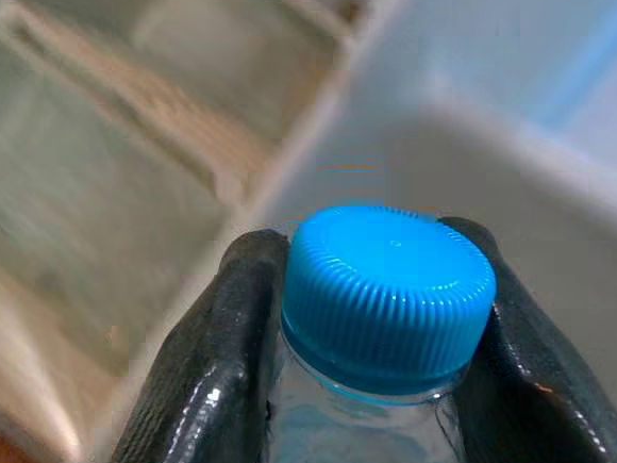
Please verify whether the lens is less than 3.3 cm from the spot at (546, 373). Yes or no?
No
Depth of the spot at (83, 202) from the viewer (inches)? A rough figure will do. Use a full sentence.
In camera coordinates, the spot at (83, 202) has a depth of 16 in.
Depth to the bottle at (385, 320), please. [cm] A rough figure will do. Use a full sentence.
The camera is separated from the bottle at (385, 320) by 6 cm.
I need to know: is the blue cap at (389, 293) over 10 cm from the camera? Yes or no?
No
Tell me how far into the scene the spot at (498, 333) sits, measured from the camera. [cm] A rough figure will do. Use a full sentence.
Along the camera's viewing axis, the spot at (498, 333) is 6 cm out.
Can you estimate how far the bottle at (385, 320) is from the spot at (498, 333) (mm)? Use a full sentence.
The distance of the spot at (498, 333) from the bottle at (385, 320) is about 19 mm.
